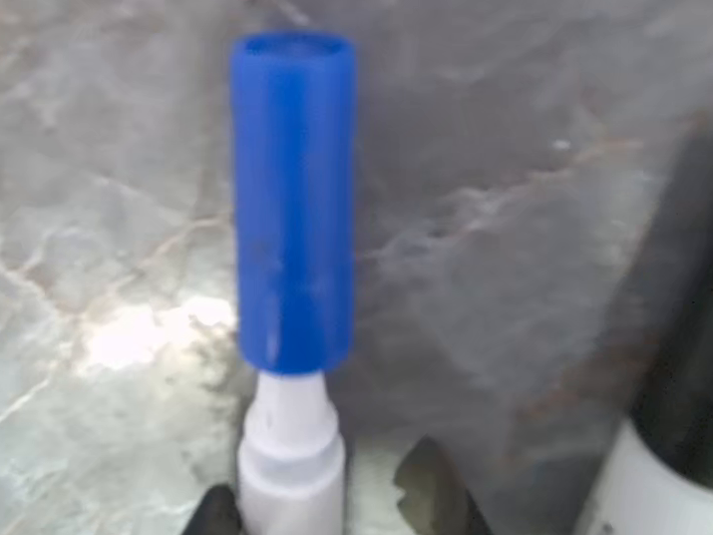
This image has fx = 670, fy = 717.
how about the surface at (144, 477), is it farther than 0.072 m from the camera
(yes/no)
yes
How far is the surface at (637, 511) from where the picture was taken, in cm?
Close to 8.7 cm.
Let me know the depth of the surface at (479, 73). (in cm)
It's 7.2 cm away.
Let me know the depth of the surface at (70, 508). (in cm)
Around 11.2 cm.
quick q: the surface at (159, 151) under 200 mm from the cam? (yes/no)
yes
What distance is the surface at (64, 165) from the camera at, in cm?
About 8.3 cm.
